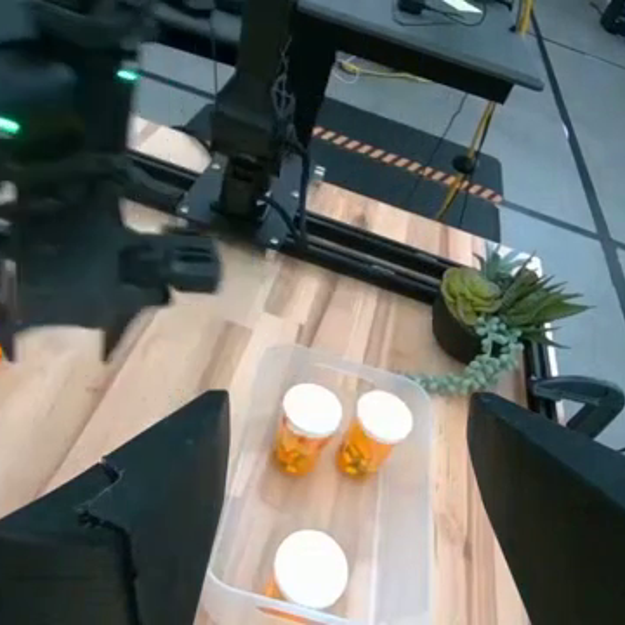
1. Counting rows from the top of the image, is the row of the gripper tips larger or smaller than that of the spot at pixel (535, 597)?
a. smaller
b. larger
a.
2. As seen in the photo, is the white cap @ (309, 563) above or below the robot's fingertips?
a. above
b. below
b.
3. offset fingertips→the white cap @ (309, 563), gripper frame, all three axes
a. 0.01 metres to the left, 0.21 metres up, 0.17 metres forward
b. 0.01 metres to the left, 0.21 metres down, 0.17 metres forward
b.
